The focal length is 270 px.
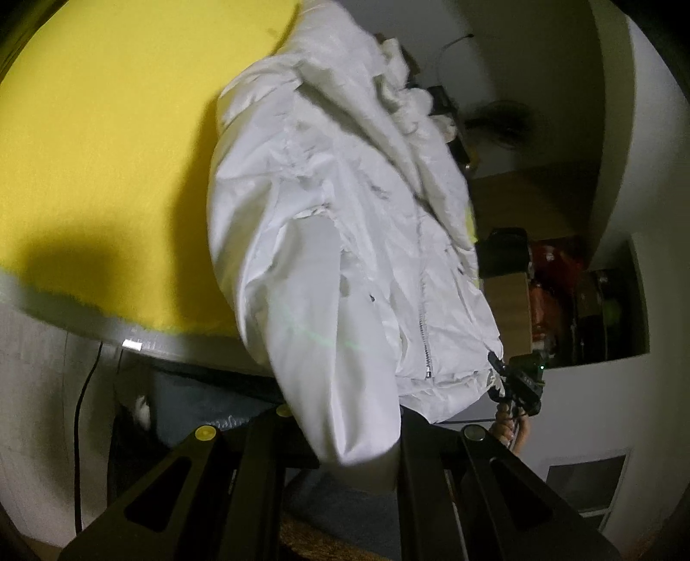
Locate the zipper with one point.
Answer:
(425, 332)

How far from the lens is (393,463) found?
6.8cm

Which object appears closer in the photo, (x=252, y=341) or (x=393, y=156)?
(x=252, y=341)

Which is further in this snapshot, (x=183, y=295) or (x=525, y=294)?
(x=525, y=294)

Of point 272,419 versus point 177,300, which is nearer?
point 272,419

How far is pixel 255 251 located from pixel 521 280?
1.932 meters

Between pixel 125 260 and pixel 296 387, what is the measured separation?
112mm

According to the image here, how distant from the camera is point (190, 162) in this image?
0.137 m

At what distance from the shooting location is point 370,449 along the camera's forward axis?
6.9cm

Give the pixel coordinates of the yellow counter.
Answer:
[108, 151]

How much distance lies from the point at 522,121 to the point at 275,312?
235.0cm

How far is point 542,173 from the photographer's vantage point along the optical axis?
173.7 centimetres

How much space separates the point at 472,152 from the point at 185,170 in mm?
2094

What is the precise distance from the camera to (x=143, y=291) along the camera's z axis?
11.3cm

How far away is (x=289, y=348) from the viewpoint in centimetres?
7.6

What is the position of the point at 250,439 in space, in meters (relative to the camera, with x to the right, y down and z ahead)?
(-0.028, 0.047, 0.070)

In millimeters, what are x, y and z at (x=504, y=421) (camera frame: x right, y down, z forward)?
(348, 283, 430)

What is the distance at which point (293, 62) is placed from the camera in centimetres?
14.8

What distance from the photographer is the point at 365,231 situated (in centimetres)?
20.4
